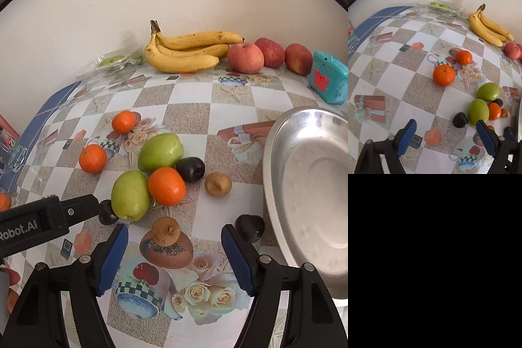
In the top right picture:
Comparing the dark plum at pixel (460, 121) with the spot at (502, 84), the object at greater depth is the spot at (502, 84).
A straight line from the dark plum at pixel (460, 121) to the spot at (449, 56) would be 5.7 inches long.
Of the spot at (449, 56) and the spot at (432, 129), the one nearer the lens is the spot at (432, 129).
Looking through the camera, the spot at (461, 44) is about 8.6 inches away.
